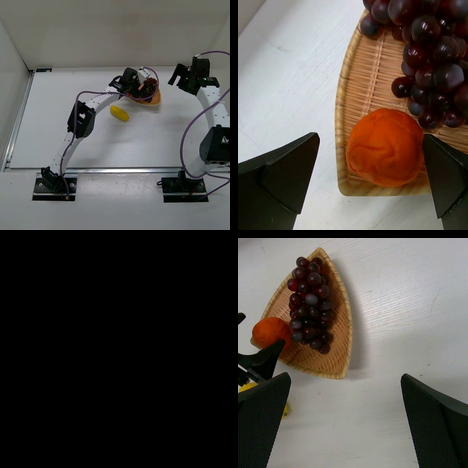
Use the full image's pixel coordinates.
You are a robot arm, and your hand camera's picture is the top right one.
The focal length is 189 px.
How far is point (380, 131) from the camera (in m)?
0.138
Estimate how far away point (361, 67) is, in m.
0.203
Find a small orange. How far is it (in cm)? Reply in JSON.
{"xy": [384, 146], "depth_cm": 13.3}
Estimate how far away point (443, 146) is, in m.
0.112
